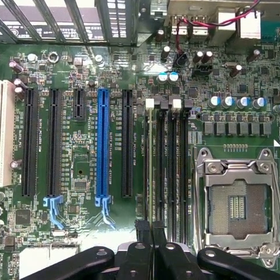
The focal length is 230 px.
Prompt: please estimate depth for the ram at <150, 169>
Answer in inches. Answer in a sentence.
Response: Relative to the camera, the ram at <150, 169> sits at a depth of 7.6 in.

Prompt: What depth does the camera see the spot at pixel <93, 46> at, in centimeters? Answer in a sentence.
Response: The spot at pixel <93, 46> has a depth from the camera of 20.5 cm.

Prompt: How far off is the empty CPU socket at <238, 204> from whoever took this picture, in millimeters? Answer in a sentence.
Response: The camera sees the empty CPU socket at <238, 204> at a depth of 197 mm.

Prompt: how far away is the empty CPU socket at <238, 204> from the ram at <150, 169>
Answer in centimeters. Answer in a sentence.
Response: The distance separating the ram at <150, 169> and the empty CPU socket at <238, 204> is roughly 8.3 cm.

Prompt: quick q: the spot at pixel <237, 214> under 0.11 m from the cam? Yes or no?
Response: No.

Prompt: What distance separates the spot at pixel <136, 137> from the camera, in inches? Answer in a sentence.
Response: The spot at pixel <136, 137> lies at roughly 7.9 in from the camera.

